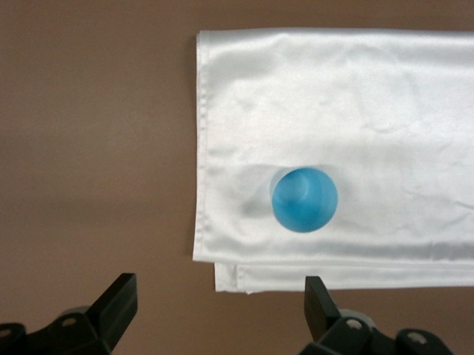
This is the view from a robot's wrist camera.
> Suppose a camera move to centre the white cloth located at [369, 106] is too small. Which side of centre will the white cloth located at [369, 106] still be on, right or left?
right
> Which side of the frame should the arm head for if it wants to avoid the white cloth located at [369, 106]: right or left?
left
